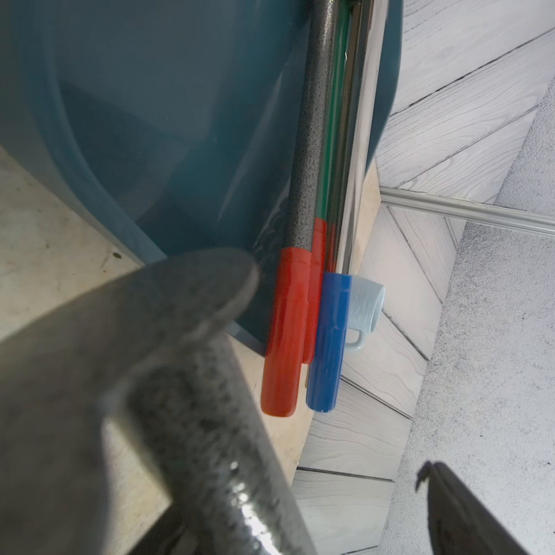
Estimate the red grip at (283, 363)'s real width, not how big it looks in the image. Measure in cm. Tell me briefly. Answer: The red grip at (283, 363): about 2.3cm.
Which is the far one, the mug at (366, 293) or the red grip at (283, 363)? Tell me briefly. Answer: Looks like the mug.
